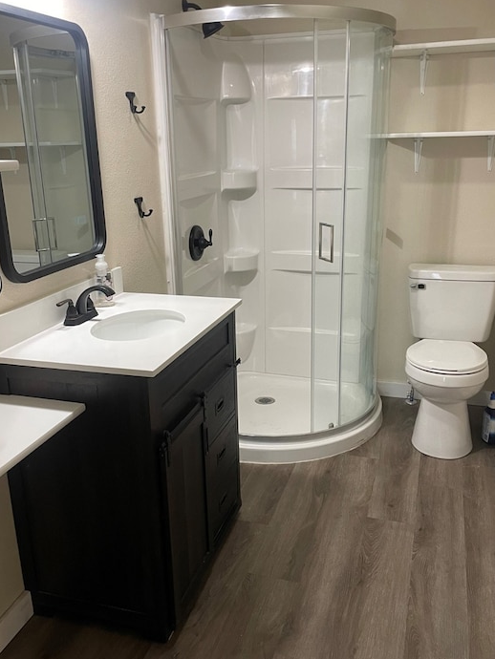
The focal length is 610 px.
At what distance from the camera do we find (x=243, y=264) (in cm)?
355

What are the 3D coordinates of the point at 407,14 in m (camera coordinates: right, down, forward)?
(0.80, -1.58, 3.07)

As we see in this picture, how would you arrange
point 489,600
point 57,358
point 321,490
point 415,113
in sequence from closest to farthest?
point 57,358, point 489,600, point 321,490, point 415,113

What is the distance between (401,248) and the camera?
11.1ft

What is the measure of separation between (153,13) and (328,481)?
2182mm

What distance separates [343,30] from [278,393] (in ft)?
6.07

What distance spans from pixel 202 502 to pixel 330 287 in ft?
4.23

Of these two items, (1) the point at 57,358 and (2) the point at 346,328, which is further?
(2) the point at 346,328

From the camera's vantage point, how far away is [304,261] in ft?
11.5

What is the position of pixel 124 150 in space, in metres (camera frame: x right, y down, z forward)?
(-0.50, -0.73, 2.47)

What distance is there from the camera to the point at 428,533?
95.0 inches

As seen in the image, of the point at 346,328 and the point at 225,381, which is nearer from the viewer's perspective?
the point at 225,381

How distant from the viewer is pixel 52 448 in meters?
1.83

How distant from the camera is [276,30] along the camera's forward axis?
10.5 ft

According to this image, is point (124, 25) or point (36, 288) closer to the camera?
point (36, 288)

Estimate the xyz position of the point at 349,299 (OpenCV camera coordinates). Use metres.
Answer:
(0.50, -0.15, 3.01)

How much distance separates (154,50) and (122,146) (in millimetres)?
507

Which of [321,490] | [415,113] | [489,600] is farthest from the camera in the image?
[415,113]

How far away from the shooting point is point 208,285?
131 inches

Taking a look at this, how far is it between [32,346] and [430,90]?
240cm

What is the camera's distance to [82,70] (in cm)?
214

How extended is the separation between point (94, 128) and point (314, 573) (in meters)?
1.80

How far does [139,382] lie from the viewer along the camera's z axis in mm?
1664
